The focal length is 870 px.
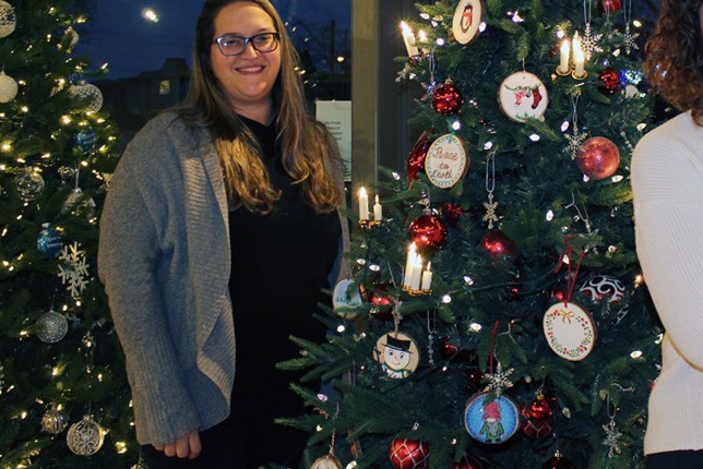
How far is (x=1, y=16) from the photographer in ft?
10.4

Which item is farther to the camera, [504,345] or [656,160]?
[504,345]

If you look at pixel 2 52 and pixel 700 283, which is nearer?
pixel 700 283

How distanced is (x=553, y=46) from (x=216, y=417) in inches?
53.3

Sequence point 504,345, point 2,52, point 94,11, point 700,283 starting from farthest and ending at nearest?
point 94,11, point 2,52, point 504,345, point 700,283

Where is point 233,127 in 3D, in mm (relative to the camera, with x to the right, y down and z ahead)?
(-343, -313, 2547)

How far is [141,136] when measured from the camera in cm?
250

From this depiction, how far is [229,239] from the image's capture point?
2.45 m

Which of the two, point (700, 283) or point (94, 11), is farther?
point (94, 11)

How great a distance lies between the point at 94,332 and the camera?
10.9 feet

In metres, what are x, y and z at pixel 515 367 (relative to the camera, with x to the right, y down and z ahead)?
(0.41, 0.33, 2.19)

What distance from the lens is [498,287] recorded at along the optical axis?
90.1 inches

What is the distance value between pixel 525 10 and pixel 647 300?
837mm

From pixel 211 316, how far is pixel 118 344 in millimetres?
1000

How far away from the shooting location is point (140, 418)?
2.40m

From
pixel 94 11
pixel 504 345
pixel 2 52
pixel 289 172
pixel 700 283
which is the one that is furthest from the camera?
pixel 94 11

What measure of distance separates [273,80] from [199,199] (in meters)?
0.45

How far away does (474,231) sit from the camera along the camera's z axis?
92.8 inches

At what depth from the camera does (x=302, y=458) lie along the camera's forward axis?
8.57ft

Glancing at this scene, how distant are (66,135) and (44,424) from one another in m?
1.03

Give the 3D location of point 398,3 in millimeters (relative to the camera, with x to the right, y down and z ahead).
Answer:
(198, -965, 3603)

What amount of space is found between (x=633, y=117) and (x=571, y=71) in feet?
0.73

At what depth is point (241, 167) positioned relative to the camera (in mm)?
2496
